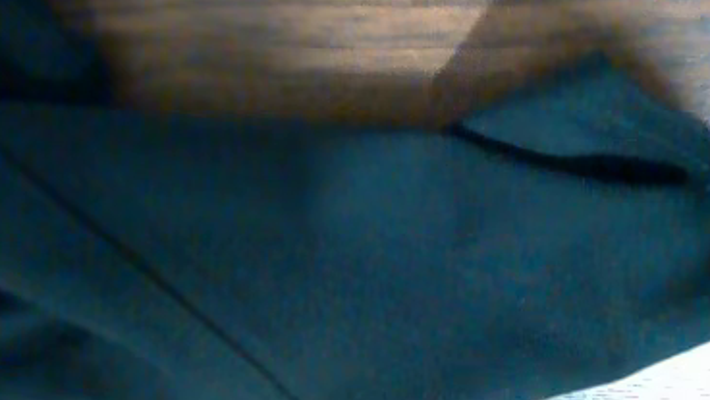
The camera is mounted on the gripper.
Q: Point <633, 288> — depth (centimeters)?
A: 13 cm
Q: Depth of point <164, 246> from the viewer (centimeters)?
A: 14 cm
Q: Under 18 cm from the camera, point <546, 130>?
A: yes
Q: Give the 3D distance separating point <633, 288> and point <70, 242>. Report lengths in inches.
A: 5 in
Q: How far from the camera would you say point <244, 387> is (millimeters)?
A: 151 mm
